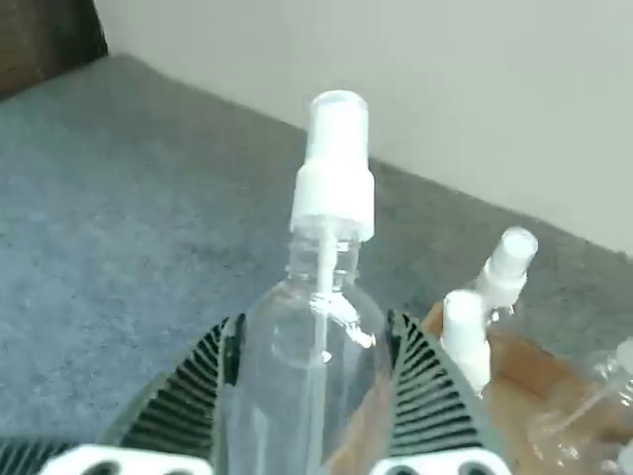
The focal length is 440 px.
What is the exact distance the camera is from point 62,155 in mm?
489

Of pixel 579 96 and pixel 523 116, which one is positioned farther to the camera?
pixel 523 116

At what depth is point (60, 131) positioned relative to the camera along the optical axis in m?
0.519

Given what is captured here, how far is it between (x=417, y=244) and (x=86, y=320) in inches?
11.10

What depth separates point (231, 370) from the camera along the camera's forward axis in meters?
0.102

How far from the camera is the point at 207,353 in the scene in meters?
0.100

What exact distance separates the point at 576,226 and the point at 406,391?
38.2 cm

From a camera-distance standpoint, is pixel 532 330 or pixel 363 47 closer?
pixel 532 330

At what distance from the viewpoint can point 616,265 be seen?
15.35 inches

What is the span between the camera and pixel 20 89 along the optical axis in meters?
0.583

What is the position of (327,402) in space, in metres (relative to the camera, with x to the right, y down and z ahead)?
(0.000, 0.038, 0.104)

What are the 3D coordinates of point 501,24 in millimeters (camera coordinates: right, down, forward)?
(134, -163, 342)

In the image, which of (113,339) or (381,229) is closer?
(113,339)

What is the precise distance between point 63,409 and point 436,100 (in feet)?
1.274

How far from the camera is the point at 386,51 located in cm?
41.5

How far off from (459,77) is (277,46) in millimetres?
207

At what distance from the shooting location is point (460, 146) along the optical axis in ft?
1.416

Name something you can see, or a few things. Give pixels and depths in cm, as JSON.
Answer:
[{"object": "pale wall", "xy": [476, 88], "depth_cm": 38.7}, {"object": "held bottle", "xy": [307, 386], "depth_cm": 10.3}]
